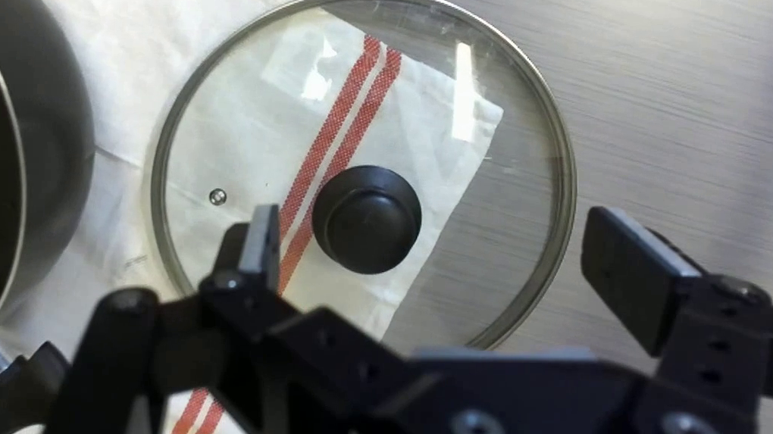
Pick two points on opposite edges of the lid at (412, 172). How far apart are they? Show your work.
Physical span ≈ 24.3 cm
Edge pixels: (172, 109), (573, 215)
Apparent span = √((573 - 172)² + (215 - 109)²) = 415 px
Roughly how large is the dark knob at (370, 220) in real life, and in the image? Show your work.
Physical span ≈ 5.6 cm
Edge pixels: (318, 194), (414, 242)
Apparent span = √((414 - 318)² + (242 - 194)²) = 107 px
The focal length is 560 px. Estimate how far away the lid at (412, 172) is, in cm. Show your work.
Distance = focal length × physical span / apparent span = 560 × 24.3 / 415 = 32.8 cm
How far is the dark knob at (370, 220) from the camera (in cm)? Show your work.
Distance = focal length × physical span / apparent span = 560 × 5.6 / 107 = 29.3 cm
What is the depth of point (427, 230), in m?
0.34
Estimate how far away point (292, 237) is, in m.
0.34
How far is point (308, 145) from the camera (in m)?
0.33
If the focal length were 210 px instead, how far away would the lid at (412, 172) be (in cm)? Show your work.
Distance = focal length × physical span / apparent span = 210 × 24.3 / 415 = 12.3 cm
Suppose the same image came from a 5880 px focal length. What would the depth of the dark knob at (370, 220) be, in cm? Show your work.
Distance = focal length × physical span / apparent span = 5880 × 5.6 / 107 = 307.7 cm
